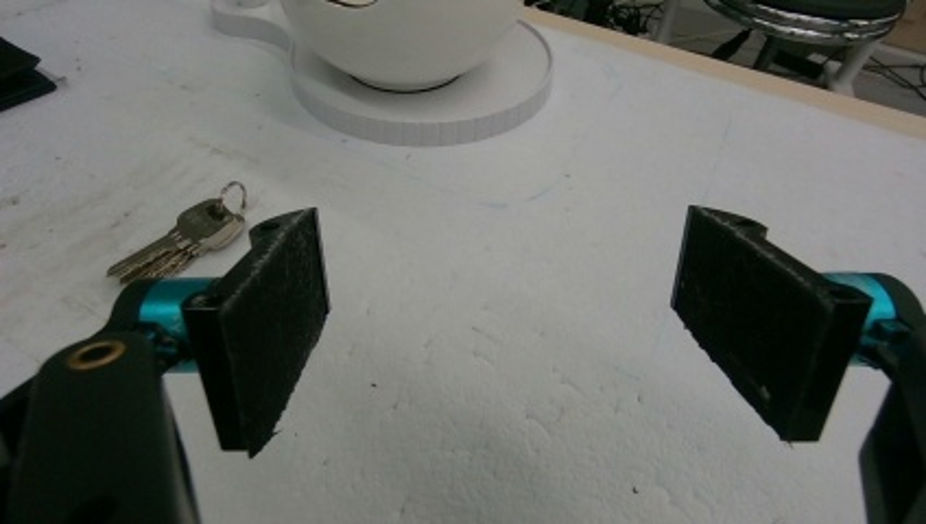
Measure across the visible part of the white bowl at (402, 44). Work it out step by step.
Physical span ≈ 10.1 cm
Edge pixels: (304, 45), (494, 45)
Apparent span = 494 - 304 = 190 px
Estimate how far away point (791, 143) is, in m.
0.277
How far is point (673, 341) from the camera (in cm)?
18.5
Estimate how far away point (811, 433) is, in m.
0.078
